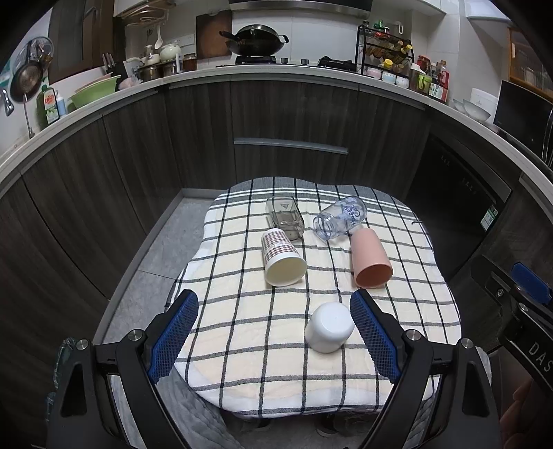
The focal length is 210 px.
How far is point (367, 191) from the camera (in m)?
0.610
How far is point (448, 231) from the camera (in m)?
0.659
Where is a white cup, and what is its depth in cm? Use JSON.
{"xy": [329, 327], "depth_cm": 25.8}
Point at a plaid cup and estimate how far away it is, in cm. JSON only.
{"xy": [282, 257], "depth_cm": 33.6}
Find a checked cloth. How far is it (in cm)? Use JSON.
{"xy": [242, 363], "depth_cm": 27.5}
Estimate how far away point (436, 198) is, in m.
0.750
